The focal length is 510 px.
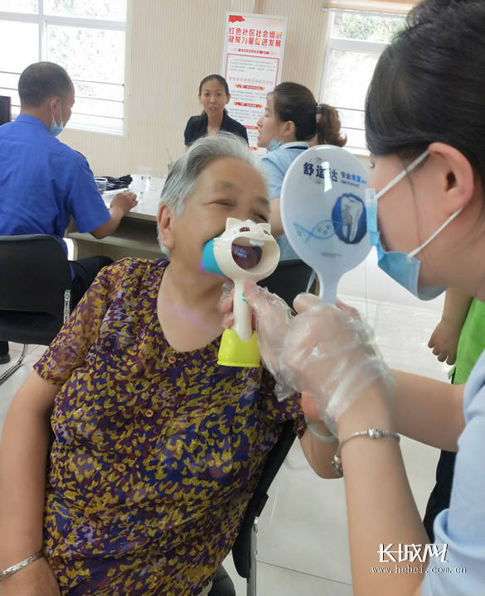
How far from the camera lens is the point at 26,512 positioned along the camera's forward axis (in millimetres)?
1085

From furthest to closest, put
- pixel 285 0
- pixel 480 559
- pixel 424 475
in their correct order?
1. pixel 285 0
2. pixel 424 475
3. pixel 480 559

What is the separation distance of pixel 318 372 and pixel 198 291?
0.56 m

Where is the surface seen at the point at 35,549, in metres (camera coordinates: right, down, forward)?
(-0.44, 0.53, 1.07)

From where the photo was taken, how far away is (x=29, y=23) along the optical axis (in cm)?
699

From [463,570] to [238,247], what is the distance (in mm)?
681

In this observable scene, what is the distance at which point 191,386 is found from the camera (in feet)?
3.62

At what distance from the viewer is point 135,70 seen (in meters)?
6.75

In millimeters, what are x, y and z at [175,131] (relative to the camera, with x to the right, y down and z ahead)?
(-912, -2268, 6863)

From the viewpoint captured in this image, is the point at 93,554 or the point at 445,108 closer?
the point at 445,108

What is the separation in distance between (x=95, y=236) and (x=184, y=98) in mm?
4804

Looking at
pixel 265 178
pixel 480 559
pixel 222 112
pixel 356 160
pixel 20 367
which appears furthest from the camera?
pixel 222 112

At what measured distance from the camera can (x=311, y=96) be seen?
9.11 feet

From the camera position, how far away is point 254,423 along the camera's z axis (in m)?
1.11

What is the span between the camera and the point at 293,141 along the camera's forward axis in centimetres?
275

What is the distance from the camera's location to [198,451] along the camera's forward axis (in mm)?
1057

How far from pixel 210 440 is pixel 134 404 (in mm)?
183

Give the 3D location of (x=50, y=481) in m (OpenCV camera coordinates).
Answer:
(-0.44, 0.42, 1.15)

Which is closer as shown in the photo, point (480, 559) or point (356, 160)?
point (480, 559)

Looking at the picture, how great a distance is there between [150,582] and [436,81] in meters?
1.05

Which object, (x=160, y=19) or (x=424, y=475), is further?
(x=160, y=19)

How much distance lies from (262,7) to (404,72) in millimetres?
6520

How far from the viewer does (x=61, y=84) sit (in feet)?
8.05
